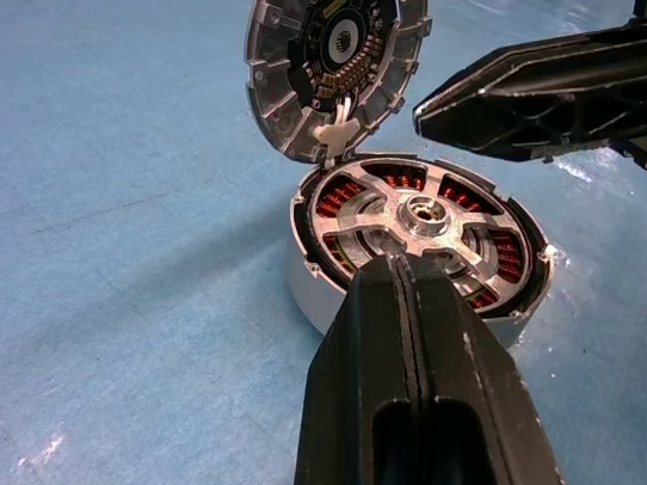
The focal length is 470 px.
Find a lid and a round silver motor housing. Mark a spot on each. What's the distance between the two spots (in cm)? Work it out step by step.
Lid: pixel (339, 29), depth: about 16.1 cm
Round silver motor housing: pixel (320, 275), depth: about 14.4 cm
Gap across the image: about 8.2 cm
Depth gap = 16.1 - 14.4 = 1.7 cm
Distance = sqrt(gap across the image^2 + depth gap^2) = sqrt(8.2^2 + 1.7^2) = 8.4 cm
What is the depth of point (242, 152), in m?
0.25
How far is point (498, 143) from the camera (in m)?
0.13
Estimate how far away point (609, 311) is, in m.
0.20
